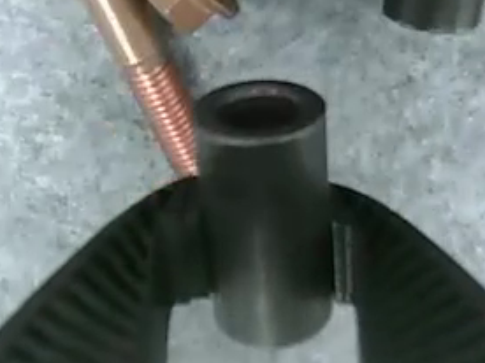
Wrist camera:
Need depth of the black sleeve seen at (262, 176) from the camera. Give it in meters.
About 0.110 meters from the camera.
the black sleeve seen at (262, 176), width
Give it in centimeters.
The black sleeve seen at (262, 176): about 1.8 centimeters.
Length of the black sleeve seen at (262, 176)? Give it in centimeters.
Roughly 3.9 centimeters at its longest.
